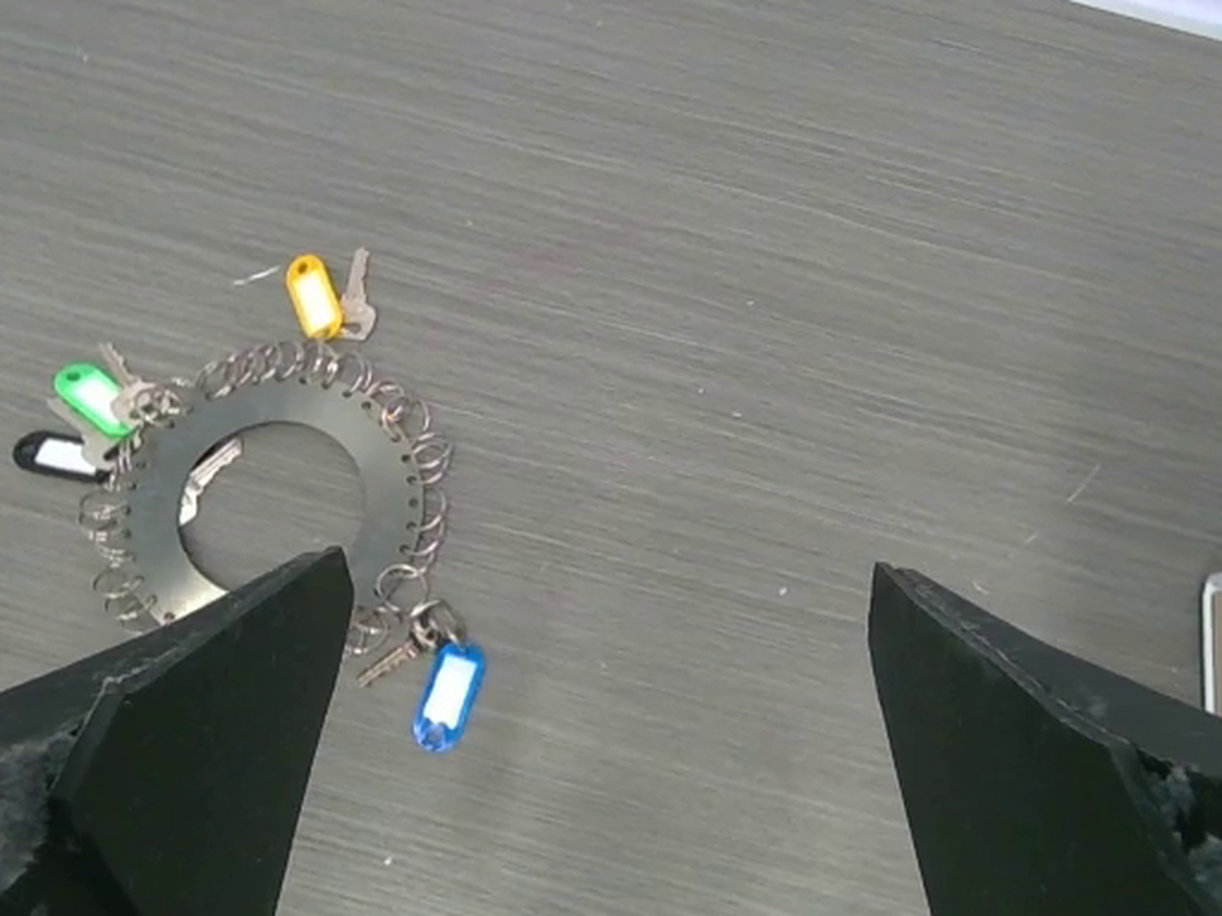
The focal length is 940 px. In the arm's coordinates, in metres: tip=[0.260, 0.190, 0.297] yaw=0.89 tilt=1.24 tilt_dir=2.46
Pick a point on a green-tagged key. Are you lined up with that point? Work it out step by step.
Green-tagged key: pixel (82, 386)
Spot straight below the gripper: (601, 742)
Gap right in the image ≈ -0.255 m
Gap up in the image ≈ 0.162 m
Image right, in the arm's axes = (cos(yaw), sin(yaw)) = (cos(0.89), sin(0.89)) = (0.629, 0.777)
Image up, in the arm's axes = (-sin(yaw), cos(yaw)) = (-0.777, 0.629)
Move = gap right × image right + gap up × image up = -0.255 × (0.629, 0.777) + 0.162 × (-0.777, 0.629) = (-0.286, -0.096) m
New position = tip + move = (0.260, 0.190) + (-0.286, -0.096) = (-0.026, 0.094) m
Length of the move = √((-0.286)² + (-0.096)²) = 0.302 m
Lined up (within 0.02 m)? 0.302 ≥ 0.02, so no
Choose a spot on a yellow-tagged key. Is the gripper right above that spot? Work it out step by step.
Yellow-tagged key: pixel (312, 290)
Spot straight below the gripper: (601, 742)
Gap right in the image ≈ -0.150 m
Gap up in the image ≈ 0.218 m
Image right, in the arm's axes = (cos(yaw), sin(yaw)) = (cos(0.89), sin(0.89)) = (0.629, 0.777)
Image up, in the arm's axes = (-sin(yaw), cos(yaw)) = (-0.777, 0.629)
Move = gap right × image right + gap up × image up = -0.150 × (0.629, 0.777) + 0.218 × (-0.777, 0.629) = (-0.264, 0.021) m
New position = tip + move = (0.260, 0.190) + (-0.264, 0.021) = (-0.004, 0.211) m
Length of the move = √((-0.264)² + 0.021²) = 0.265 m
Lined up (within 0.02 m)? 0.265 ≥ 0.02, so no
